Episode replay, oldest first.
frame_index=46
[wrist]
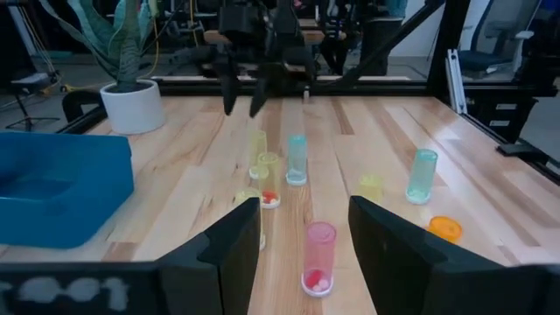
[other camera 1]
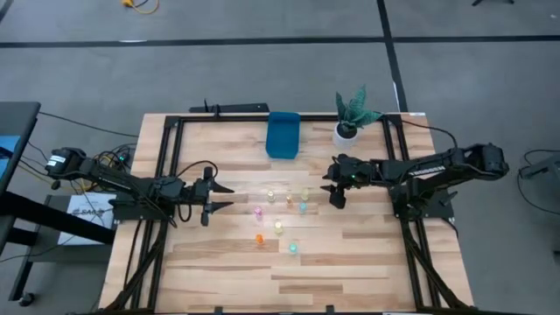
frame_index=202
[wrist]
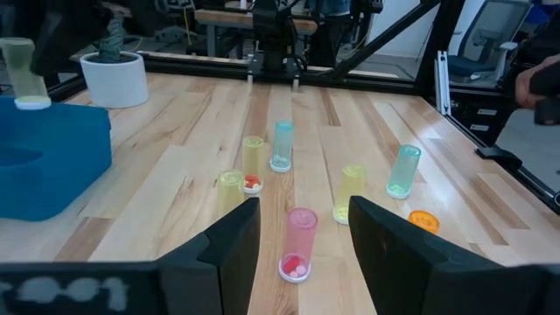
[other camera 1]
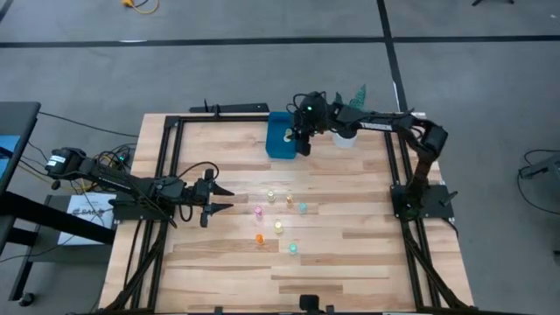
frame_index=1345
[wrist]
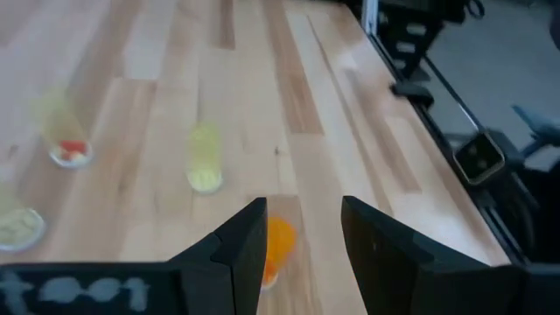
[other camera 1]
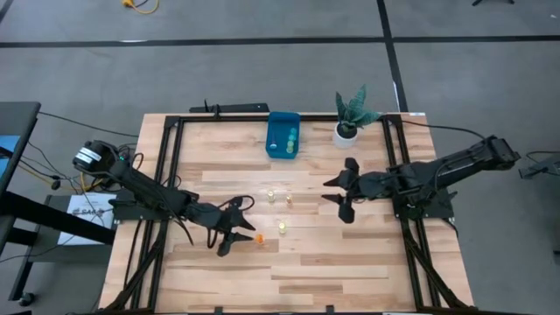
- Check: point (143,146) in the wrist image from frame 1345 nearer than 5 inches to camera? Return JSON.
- {"value": false}
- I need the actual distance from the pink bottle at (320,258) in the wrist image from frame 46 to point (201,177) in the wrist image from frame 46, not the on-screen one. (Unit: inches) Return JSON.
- {"value_in": 8.8}
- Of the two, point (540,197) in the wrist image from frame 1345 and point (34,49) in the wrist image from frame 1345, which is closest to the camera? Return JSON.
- {"value": "point (540,197) in the wrist image from frame 1345"}
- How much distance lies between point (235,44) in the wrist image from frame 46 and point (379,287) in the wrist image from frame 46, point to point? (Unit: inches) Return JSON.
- {"value_in": 15.5}
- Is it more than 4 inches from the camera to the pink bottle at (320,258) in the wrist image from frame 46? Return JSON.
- {"value": true}
